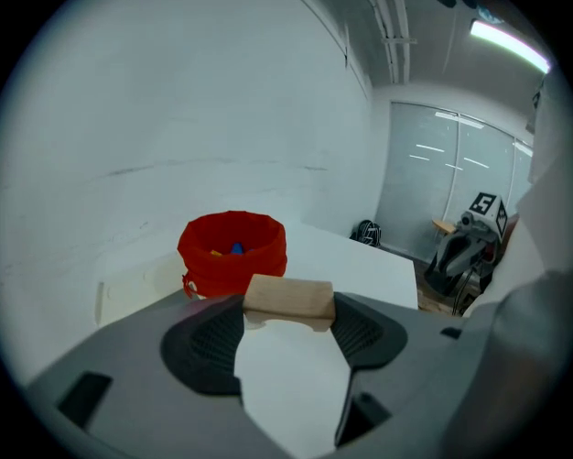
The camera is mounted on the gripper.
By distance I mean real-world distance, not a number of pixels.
Q1. Determine the distance from the point at (195, 323) to the point at (235, 176). Roughly is fine.
A1. roughly 42 cm

Q2. Quick sanity check: the point at (352, 131) more than 70 cm out from the camera? Return a boolean.
A2. true

Q3. Tell me the depth offset from the point at (195, 323) to the point at (323, 147). Roughly is fine.
A3. roughly 67 cm

Q4. Can you tell how far the point at (269, 202) is from the camera? Roughly is fine.
A4. roughly 54 cm

Q5. Estimate the distance that separates the point at (352, 131) and the point at (323, 147). Roughly is fine.
A5. roughly 59 cm

Q6. Between the point at (235, 176) and the point at (169, 303), which is at greater depth?
A6. the point at (235, 176)

